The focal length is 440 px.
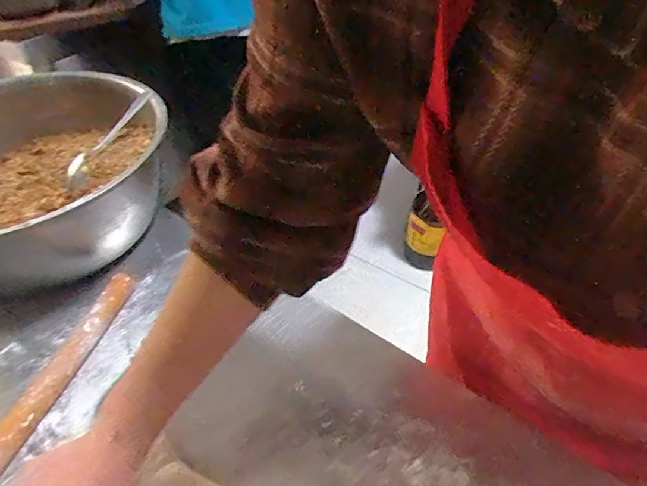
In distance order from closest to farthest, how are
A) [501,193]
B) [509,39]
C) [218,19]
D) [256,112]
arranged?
[509,39] < [501,193] < [256,112] < [218,19]

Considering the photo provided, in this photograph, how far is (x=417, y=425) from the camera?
1.345ft

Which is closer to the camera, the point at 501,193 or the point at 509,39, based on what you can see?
the point at 509,39

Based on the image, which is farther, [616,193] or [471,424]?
[471,424]

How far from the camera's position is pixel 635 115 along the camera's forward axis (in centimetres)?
14.5

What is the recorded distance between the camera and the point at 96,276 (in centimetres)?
53.4

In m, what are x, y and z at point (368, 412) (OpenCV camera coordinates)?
(0.043, 0.161, 0.420)

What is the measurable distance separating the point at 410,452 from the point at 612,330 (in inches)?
10.79

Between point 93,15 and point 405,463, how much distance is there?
1213 millimetres

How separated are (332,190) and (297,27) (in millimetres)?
103

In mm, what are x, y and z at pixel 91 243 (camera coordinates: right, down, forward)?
(-268, 0, 510)

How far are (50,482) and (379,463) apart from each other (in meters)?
0.251

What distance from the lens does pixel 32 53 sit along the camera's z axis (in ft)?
3.313

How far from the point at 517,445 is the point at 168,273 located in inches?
16.57

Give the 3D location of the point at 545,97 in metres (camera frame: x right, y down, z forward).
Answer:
(0.079, -0.052, 0.158)

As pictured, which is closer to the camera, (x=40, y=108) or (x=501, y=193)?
(x=501, y=193)

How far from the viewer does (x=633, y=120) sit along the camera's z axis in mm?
146

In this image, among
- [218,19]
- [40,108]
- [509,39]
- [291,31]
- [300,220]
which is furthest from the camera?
[218,19]

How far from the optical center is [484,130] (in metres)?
0.180

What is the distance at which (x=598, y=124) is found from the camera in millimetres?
153

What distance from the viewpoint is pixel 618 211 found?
159 millimetres

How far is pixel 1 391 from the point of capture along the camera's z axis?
43.2 centimetres

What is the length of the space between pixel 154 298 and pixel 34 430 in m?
0.170
